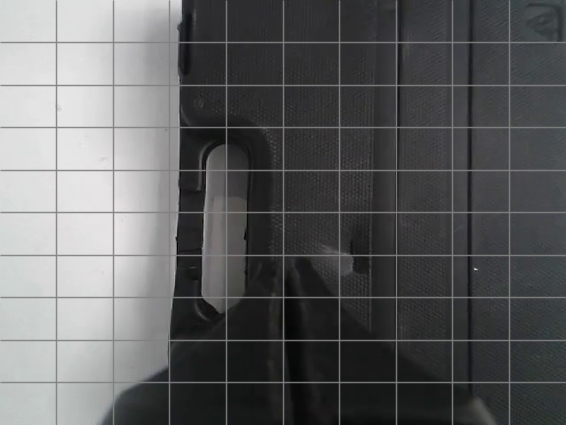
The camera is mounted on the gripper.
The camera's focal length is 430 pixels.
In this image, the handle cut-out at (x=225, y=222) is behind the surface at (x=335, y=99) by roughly 2in.
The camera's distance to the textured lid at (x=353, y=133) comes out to 9in.
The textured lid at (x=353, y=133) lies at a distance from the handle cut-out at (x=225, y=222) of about 4in.
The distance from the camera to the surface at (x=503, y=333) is 9in.
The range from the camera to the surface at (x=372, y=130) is 9in.
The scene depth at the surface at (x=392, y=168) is 9in.
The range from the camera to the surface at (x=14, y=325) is 10in.
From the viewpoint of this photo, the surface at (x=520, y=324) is 9in away.
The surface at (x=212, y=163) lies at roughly 11in from the camera.
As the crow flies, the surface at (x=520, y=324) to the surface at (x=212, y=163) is 8in.
